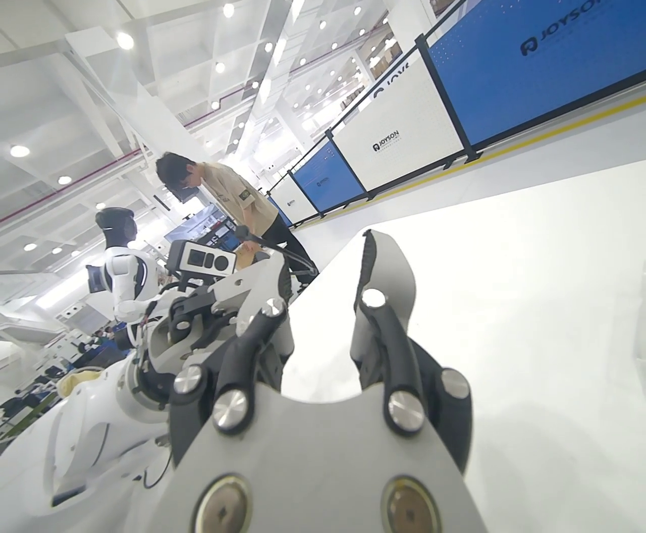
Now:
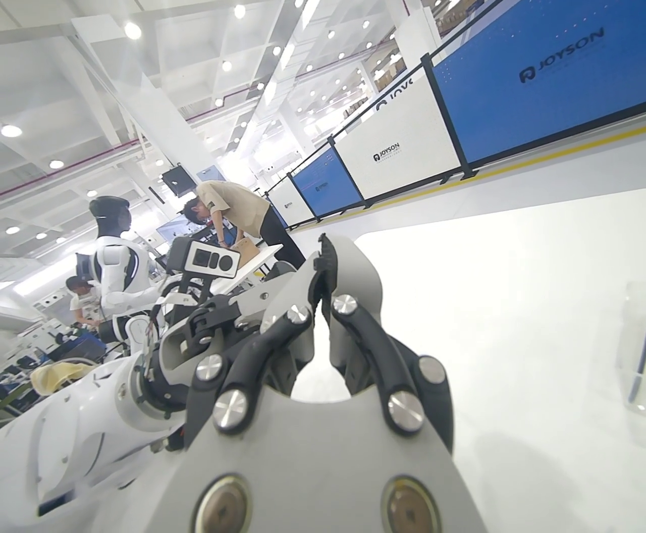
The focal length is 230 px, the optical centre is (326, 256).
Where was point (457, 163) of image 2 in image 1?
[460, 146]
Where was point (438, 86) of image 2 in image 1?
[435, 67]
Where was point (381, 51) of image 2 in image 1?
[375, 37]
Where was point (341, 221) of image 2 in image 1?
[345, 215]
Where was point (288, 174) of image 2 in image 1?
[289, 172]
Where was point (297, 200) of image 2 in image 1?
[299, 197]
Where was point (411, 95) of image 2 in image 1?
[408, 79]
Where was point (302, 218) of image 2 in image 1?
[305, 215]
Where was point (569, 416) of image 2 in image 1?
[581, 410]
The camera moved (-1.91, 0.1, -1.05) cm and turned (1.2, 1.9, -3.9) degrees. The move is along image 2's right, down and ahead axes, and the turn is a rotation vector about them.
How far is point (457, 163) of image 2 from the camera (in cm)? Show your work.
Match in image 1: (460, 146)
Lens distortion: small
With the camera's turn undone = (460, 146) rotated by (-1.2, -1.9, 3.9) degrees = (456, 163)
Shift in x = 456 - 457 = -1 px, too small to triangulate
Depth ≈ 222.5 cm
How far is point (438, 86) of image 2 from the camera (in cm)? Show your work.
Match in image 1: (435, 67)
Lens distortion: small
With the camera's turn undone = (435, 67) rotated by (-1.2, -1.9, 3.9) degrees = (436, 85)
Shift in x = 436 - 438 = -2 px, too small to triangulate
Depth ≈ 191.1 cm
